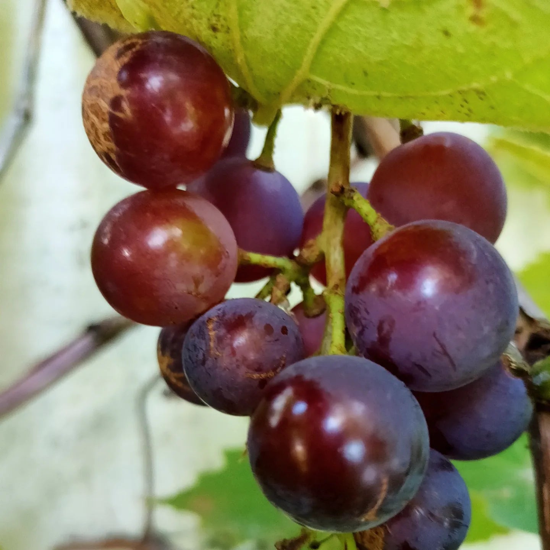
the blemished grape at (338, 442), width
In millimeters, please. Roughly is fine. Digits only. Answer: 18
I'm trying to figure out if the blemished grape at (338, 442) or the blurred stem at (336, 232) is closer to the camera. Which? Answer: blemished grape
